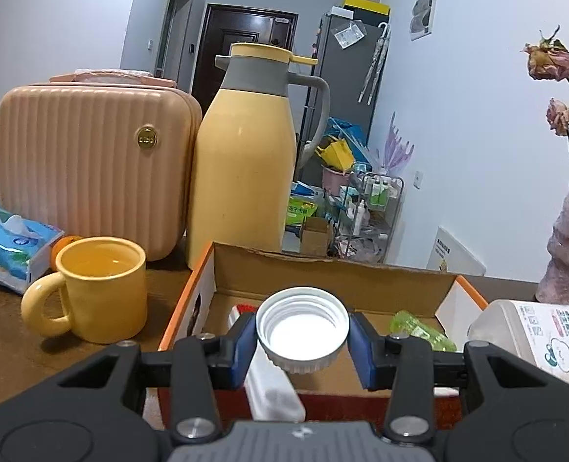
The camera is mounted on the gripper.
Pixel (213, 203) or pixel (197, 87): which one is farther away from the camera? pixel (197, 87)
Compute the norm of the vector from pixel (123, 338) to pixel (261, 435). 32.7 cm
What margin of depth does pixel (385, 218) have over pixel (123, 338)? 175.3 cm
State how much farther from the camera pixel (386, 182) is than pixel (261, 435). 194.4 cm
How far away does pixel (562, 347) sit from the point where this was shot? 14.1 cm
